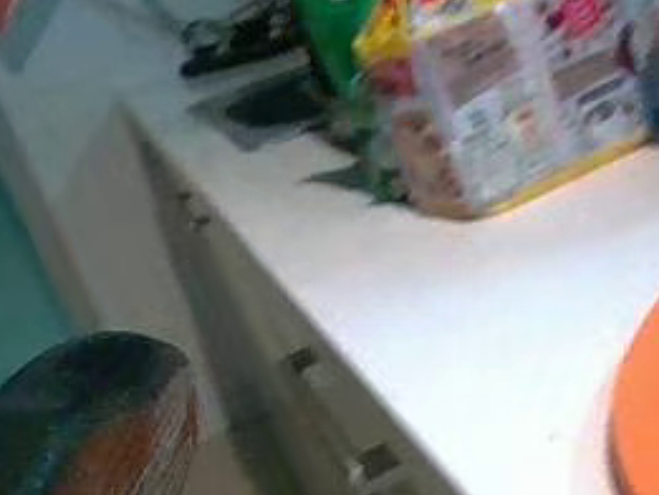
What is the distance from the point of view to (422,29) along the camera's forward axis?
22.45 inches

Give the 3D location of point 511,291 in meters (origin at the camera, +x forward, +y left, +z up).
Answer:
(0.482, -0.087, -0.021)

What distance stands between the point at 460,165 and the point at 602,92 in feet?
0.327

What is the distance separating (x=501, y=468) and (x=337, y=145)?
2.025ft

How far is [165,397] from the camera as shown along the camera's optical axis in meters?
0.094

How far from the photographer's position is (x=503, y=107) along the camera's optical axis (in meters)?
0.581

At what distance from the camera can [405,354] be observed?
1.507 ft

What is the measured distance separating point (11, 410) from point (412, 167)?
0.548m

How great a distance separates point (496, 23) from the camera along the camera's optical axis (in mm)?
572

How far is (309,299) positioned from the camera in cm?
57.1

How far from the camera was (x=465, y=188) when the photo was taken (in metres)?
0.586

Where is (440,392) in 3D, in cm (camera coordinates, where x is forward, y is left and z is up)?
(41.1, -4.6, -5.9)

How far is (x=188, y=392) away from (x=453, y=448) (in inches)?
10.81

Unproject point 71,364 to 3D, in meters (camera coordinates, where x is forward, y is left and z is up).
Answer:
(0.090, 0.022, -0.010)

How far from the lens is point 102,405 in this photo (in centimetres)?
8.3

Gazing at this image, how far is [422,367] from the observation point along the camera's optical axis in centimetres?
43.8
